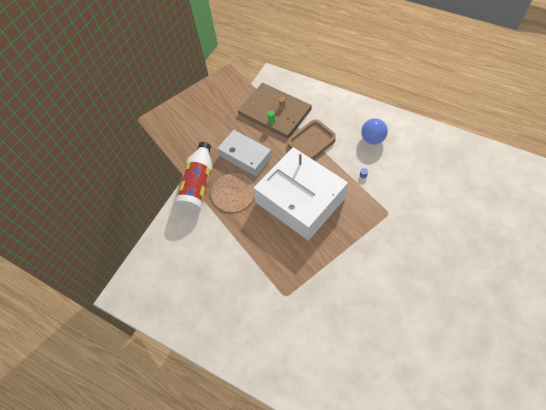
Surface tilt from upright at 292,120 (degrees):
89 degrees
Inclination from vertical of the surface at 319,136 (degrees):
90 degrees
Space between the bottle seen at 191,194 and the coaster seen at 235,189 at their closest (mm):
14 millimeters
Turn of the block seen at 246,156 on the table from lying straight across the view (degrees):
35 degrees
